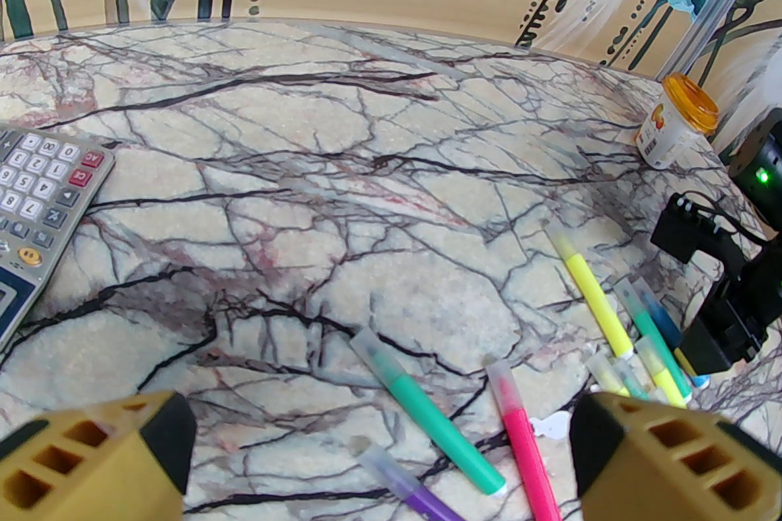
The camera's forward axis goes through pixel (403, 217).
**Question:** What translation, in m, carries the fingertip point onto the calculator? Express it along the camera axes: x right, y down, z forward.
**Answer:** (-0.223, -0.066, 0.143)

